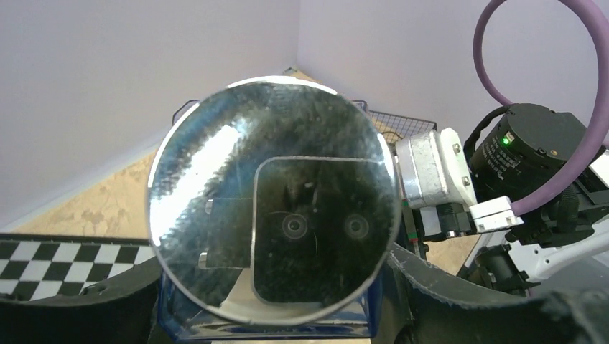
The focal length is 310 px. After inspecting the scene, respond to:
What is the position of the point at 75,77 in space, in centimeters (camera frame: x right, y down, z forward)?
(-43.0, -17.8, 56.0)

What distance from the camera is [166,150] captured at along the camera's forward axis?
0.082 metres

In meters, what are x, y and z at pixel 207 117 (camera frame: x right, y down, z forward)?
(-0.028, -0.016, 0.084)

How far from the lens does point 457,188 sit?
0.557ft

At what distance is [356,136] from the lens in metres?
0.085

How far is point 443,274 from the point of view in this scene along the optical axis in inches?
3.24

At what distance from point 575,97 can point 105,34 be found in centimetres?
88.0

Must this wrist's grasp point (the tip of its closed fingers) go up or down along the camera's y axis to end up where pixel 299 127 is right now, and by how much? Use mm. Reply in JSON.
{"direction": "up", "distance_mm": 37}

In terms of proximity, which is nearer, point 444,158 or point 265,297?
point 265,297

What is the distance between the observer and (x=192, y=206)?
0.081 m

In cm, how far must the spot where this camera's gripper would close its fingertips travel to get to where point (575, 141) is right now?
20.1

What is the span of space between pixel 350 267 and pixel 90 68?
684 mm

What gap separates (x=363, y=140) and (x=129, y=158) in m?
0.786

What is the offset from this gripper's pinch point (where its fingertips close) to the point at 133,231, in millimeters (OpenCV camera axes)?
(-352, 91, 478)

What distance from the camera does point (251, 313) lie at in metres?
0.076

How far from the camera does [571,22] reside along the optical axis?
20.56 inches

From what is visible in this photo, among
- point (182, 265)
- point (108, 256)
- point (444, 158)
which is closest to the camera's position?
point (182, 265)

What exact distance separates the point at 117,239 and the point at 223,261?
632mm

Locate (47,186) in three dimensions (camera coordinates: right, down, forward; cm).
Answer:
(-54.5, 2.5, 63.4)

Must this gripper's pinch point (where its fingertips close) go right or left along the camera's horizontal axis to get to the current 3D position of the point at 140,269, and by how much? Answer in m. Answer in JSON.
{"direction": "left", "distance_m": 0.040}

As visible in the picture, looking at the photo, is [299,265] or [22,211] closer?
[299,265]

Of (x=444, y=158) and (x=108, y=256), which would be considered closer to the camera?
(x=444, y=158)

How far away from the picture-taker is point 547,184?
177 millimetres

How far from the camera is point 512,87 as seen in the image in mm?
636

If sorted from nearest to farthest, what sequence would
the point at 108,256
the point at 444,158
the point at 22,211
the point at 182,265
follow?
the point at 182,265
the point at 444,158
the point at 108,256
the point at 22,211

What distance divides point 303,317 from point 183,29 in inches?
29.08

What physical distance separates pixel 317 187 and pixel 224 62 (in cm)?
81.1
